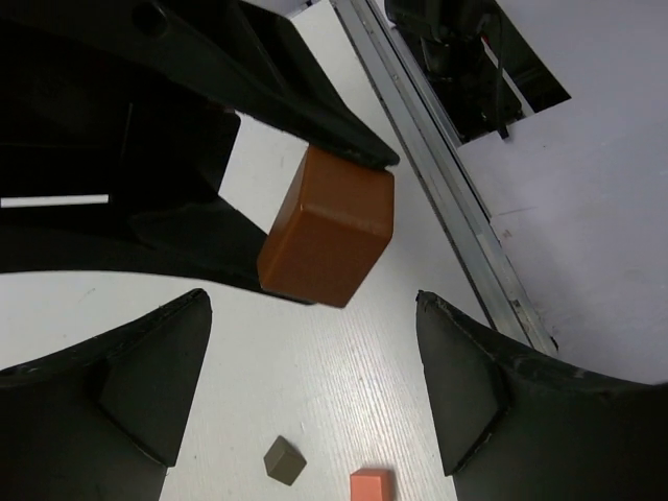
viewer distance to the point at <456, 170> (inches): 17.5
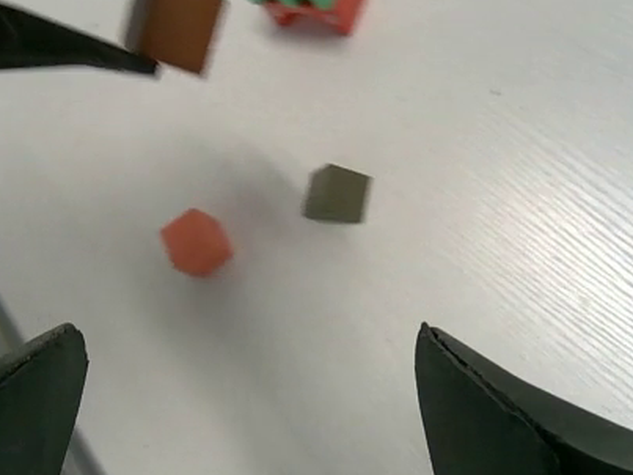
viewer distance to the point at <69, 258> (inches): 17.9
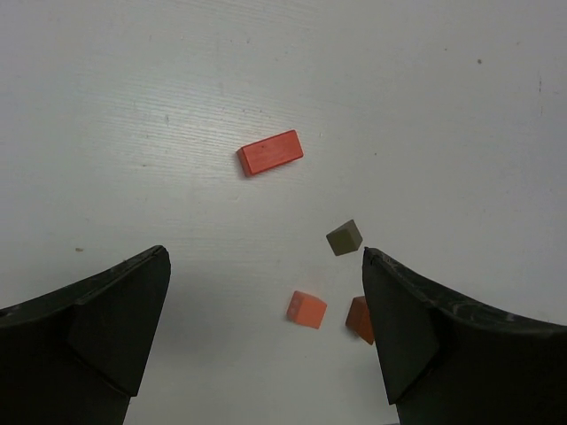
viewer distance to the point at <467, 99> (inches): 17.8
